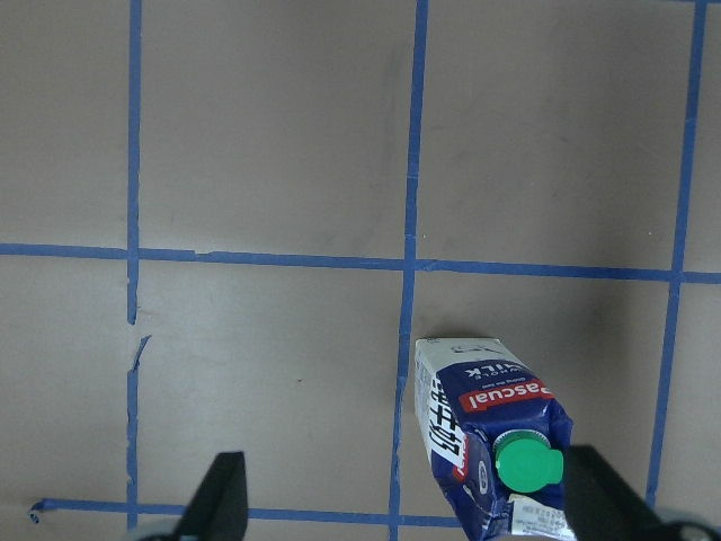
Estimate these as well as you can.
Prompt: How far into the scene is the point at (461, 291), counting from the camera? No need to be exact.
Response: 47cm

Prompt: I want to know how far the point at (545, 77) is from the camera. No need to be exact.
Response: 45cm

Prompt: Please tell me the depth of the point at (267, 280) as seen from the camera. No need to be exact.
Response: 46cm

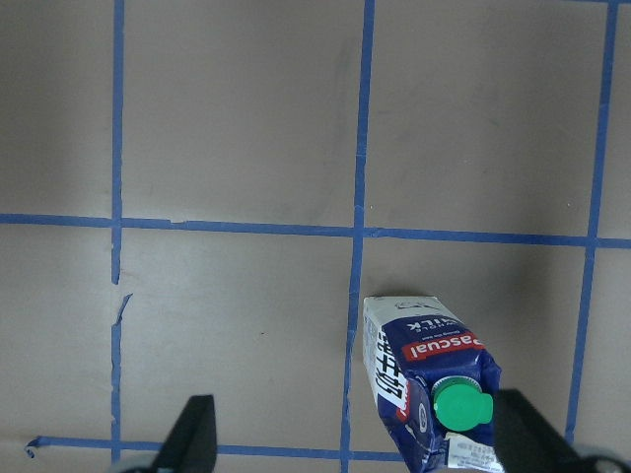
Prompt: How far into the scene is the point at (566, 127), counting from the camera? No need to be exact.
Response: 45cm

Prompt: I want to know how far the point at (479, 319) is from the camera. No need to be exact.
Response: 47cm

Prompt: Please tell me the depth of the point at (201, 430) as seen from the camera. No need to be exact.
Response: 13cm

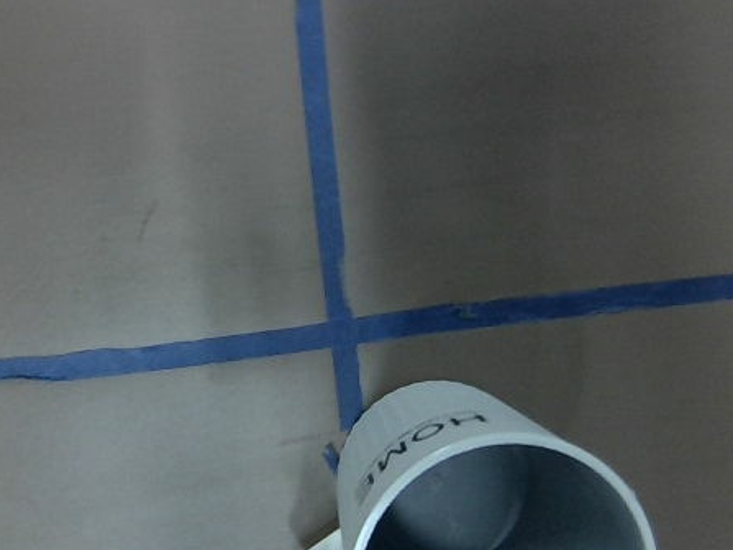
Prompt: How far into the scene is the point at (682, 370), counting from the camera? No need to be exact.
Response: 30cm

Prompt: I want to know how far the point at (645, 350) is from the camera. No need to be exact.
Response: 30cm

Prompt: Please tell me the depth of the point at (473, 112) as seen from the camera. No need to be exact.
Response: 29cm

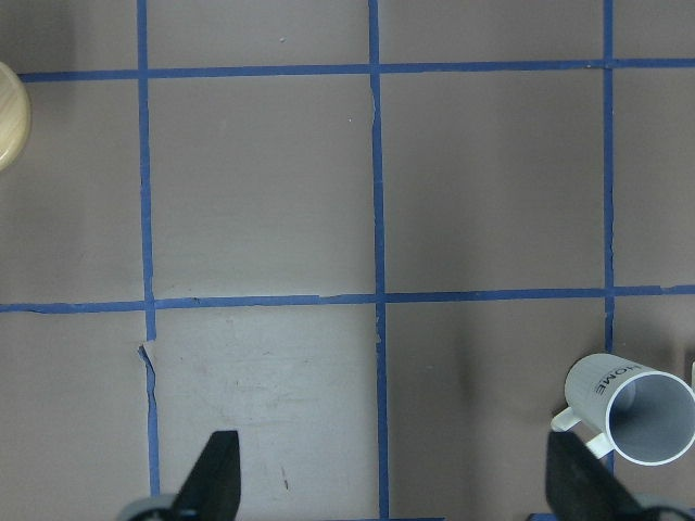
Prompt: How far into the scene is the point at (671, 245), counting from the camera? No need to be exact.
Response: 53cm

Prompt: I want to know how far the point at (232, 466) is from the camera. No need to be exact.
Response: 14cm

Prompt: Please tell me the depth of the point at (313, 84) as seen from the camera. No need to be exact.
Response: 52cm

